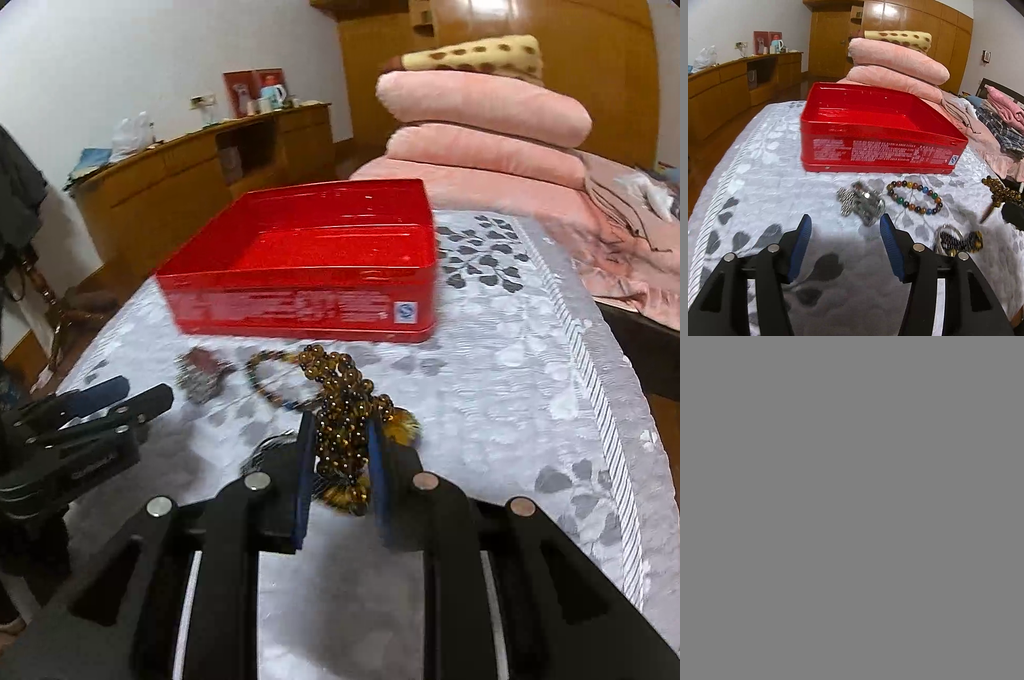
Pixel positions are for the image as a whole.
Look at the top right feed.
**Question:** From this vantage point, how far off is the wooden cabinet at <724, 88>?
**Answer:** 951 millimetres

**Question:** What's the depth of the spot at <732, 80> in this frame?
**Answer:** 998 millimetres

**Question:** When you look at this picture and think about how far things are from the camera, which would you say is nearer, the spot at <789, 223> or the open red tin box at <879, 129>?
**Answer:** the spot at <789, 223>

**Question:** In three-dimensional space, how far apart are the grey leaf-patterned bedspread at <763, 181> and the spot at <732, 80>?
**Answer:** 1607 millimetres

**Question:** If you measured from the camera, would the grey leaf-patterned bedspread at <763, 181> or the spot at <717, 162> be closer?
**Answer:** the grey leaf-patterned bedspread at <763, 181>

